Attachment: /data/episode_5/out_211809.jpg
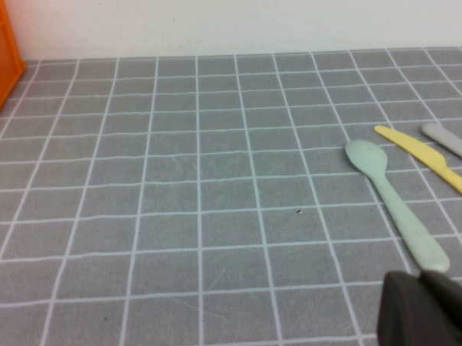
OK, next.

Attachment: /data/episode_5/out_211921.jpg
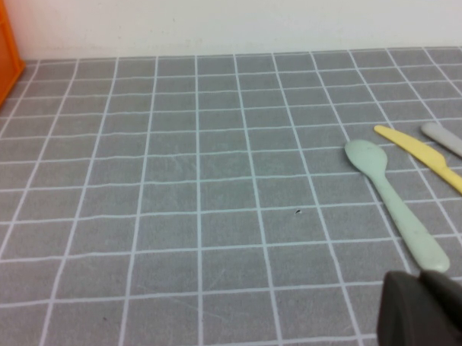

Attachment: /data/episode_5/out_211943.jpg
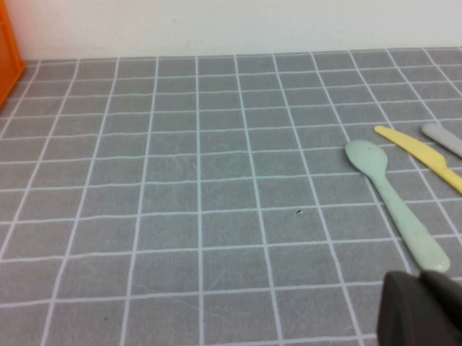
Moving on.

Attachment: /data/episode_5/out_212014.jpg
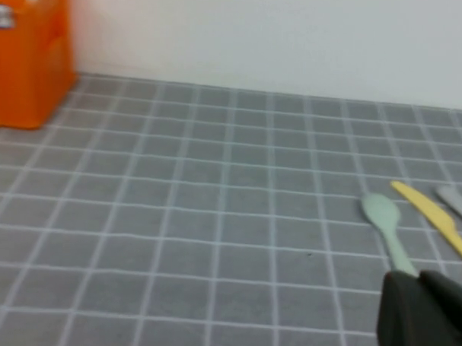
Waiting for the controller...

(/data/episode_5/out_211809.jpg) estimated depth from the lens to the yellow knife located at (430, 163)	0.43 metres
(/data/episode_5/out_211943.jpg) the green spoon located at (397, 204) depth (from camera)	0.39 metres
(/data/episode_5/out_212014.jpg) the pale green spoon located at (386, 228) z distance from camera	0.44 metres
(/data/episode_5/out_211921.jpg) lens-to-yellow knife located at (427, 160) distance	0.44 metres
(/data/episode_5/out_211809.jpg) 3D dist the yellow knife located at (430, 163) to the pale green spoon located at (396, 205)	0.07 metres
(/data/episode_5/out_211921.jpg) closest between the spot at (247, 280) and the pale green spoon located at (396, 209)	the spot at (247, 280)
